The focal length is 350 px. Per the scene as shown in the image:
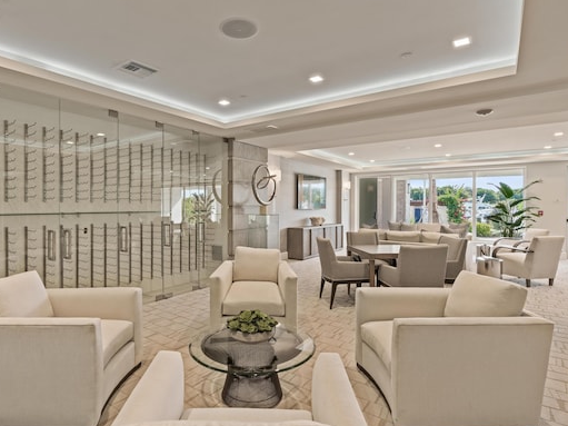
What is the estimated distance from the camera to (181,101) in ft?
15.1

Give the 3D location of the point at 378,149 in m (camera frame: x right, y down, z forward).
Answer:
(2.24, -1.52, 8.52)

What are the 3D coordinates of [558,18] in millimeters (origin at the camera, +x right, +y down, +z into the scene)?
(1724, -1230, 2317)

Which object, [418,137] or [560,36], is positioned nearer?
[560,36]

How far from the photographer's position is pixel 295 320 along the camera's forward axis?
3.36 metres

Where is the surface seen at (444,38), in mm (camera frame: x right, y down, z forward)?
(1333, -1465, 3009)

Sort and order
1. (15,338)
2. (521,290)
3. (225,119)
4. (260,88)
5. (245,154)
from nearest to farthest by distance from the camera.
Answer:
(15,338) → (521,290) → (260,88) → (225,119) → (245,154)

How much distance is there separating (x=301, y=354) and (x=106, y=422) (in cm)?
125

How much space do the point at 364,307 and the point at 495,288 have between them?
0.89 meters

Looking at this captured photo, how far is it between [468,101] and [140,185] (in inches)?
168

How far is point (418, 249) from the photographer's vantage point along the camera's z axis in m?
4.35

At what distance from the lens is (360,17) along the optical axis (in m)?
2.64

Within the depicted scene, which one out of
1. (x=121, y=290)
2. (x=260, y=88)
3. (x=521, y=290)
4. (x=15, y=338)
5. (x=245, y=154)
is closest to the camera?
(x=15, y=338)

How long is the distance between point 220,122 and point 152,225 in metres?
1.91

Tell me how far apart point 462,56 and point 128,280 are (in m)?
4.73

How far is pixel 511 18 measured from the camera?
270 cm

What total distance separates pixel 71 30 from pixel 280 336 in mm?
2897

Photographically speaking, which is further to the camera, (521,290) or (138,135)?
(138,135)

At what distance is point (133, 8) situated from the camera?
2.42 m

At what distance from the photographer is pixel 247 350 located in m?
2.23

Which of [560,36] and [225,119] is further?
[225,119]

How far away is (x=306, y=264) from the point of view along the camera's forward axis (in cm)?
786

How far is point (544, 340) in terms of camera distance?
2.06 m
